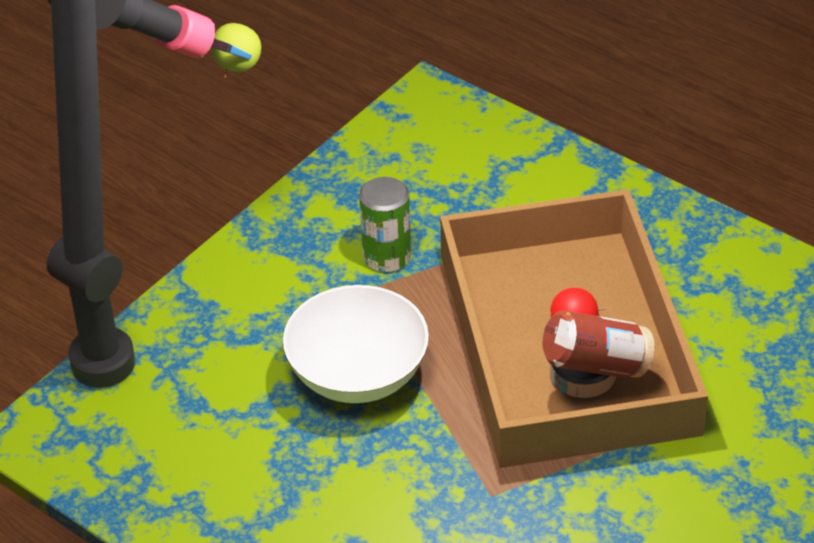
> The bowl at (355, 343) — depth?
2.66 metres
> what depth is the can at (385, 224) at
2.69 metres
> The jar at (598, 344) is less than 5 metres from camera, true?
yes
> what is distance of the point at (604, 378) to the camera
2.57 metres
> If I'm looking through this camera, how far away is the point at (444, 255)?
2.74 metres
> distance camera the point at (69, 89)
2.33 metres
